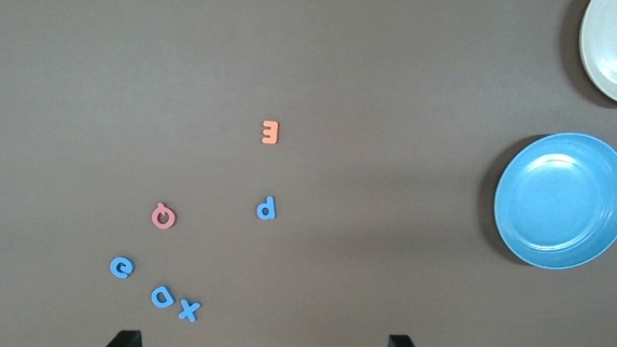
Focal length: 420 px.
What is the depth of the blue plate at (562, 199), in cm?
58.7
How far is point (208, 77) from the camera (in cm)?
58.6
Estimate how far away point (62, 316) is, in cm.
63.7
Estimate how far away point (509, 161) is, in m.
0.609
